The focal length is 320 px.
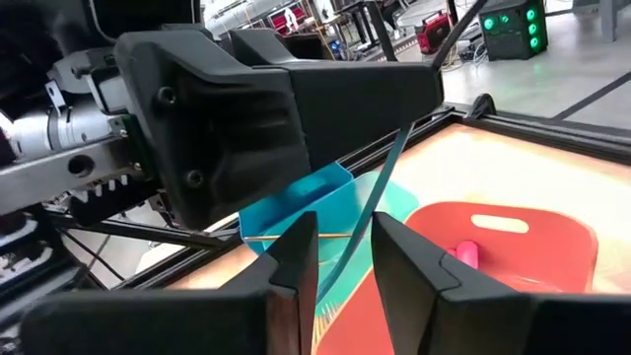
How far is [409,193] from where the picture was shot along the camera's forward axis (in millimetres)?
382

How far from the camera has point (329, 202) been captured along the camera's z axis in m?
0.468

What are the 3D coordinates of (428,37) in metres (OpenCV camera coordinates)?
(1.517, -1.836, 4.187)

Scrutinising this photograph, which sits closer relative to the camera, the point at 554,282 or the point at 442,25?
the point at 554,282

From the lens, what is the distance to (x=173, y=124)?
9.0 centimetres

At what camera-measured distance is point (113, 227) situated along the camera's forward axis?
50.7cm

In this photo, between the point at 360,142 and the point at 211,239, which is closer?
the point at 360,142

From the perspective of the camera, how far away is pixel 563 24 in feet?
10.610

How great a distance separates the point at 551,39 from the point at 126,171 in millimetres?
4008

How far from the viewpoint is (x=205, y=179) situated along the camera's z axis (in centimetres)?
9.8

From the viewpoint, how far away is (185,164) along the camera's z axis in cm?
9.3

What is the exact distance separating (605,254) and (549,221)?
0.086m

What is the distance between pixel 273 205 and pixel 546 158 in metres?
0.420

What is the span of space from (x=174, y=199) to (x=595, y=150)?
0.475m

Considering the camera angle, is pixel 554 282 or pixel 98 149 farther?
pixel 554 282

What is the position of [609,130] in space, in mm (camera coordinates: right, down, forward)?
(1548, -245, 1654)

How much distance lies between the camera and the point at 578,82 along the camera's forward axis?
7.198ft

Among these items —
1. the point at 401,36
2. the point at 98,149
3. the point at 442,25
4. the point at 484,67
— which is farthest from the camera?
the point at 401,36

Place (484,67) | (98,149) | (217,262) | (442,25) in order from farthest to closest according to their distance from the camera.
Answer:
(442,25), (484,67), (217,262), (98,149)

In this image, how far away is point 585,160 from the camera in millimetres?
388

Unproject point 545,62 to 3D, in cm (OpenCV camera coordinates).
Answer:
(198.4, -98.1, 270.2)

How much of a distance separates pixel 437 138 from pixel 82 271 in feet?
1.980

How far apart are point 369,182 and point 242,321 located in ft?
1.472
